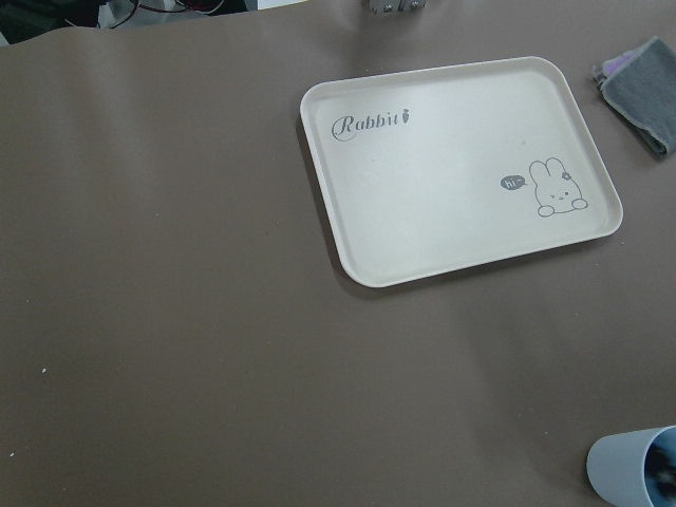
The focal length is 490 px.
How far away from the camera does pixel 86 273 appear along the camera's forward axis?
1.379 feet

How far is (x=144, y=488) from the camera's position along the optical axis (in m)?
0.38

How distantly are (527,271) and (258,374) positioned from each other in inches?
10.90

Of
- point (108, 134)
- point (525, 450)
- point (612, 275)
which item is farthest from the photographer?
point (612, 275)

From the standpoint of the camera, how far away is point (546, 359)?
45.9cm

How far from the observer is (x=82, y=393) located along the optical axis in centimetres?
39.1

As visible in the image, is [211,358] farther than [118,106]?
No

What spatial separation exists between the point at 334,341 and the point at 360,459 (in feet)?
0.33

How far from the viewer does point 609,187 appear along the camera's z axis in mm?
519

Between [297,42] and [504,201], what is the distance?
0.28 metres

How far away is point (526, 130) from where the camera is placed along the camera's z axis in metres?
0.54

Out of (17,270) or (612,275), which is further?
(612,275)

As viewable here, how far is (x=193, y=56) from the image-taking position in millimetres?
503

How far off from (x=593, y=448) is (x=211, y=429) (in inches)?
12.99

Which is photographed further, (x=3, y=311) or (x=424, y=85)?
(x=424, y=85)

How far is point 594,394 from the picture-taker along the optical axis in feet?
1.50

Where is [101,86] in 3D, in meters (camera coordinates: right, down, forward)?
(-0.230, -0.166, 0.477)

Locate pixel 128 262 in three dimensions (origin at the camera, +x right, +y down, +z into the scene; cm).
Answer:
(-18.3, 0.5, 42.9)

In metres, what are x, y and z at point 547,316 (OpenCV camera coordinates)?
(0.201, 0.058, 0.473)

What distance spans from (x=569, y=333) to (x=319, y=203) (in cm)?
27.1

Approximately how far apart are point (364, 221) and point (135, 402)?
0.25 meters

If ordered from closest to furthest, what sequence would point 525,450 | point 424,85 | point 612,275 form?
point 525,450
point 612,275
point 424,85

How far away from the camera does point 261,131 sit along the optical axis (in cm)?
48.8
